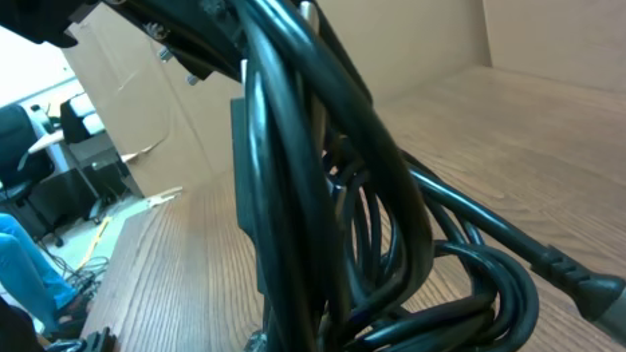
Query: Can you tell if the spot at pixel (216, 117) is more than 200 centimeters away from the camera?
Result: Nope.
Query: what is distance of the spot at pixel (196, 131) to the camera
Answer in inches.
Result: Roughly 34.0 inches.
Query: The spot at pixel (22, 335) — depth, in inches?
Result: Looks like 13.2 inches.
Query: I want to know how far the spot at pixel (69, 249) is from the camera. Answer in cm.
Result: Close to 290.4 centimeters.
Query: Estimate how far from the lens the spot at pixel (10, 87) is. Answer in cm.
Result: Its depth is about 318.1 centimeters.
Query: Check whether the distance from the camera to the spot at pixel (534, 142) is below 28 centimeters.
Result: Nope.
